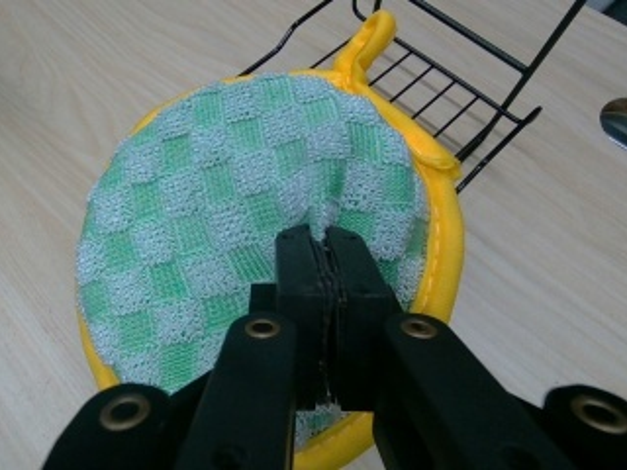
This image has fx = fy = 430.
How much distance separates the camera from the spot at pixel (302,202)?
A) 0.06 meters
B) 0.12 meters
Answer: B)
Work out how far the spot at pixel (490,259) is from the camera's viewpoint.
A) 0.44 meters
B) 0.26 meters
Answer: B)
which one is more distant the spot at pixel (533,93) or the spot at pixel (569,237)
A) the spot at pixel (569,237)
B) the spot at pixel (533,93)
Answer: B)
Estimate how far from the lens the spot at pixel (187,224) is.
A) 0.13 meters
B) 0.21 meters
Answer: A)
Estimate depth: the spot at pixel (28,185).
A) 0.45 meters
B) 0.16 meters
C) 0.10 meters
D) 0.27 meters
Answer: D)
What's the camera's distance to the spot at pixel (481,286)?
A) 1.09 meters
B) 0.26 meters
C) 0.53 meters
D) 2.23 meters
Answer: B)
